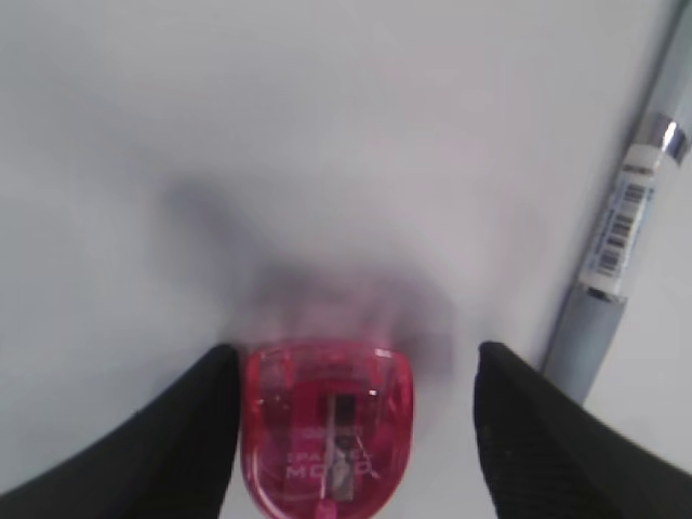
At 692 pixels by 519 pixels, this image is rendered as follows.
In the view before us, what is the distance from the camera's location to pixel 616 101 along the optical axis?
0.400 ft

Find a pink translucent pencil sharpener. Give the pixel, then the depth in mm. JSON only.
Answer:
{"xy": [327, 426], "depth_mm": 111}

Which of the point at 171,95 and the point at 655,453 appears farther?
the point at 655,453

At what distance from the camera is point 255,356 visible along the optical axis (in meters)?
0.117

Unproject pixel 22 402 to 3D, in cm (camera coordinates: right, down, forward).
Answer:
(-7.0, 3.5, 11.6)

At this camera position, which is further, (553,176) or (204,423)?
(553,176)

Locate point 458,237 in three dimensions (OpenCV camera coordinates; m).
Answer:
(0.026, -0.001, 0.124)

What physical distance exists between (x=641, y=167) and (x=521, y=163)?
2.6cm

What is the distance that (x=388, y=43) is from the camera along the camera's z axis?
0.111 metres

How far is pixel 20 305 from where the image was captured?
111 mm

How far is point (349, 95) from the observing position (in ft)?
0.369

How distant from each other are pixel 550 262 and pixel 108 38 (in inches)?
4.24

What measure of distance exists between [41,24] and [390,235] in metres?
0.080

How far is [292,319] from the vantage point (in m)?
0.122

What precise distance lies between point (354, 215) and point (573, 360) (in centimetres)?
6.3

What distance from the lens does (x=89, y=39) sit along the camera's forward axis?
0.335 feet

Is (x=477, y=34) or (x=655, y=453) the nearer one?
(x=477, y=34)

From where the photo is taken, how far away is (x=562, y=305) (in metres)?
0.132
